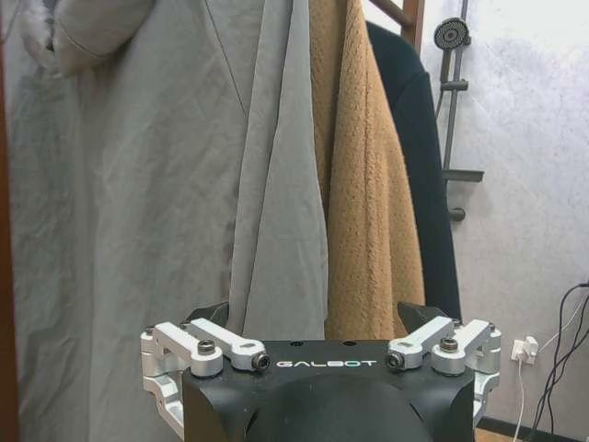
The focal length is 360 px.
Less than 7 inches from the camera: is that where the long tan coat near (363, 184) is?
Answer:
no
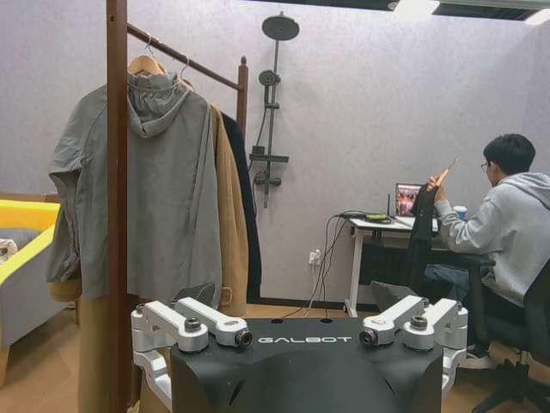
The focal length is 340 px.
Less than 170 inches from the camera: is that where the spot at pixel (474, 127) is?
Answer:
yes
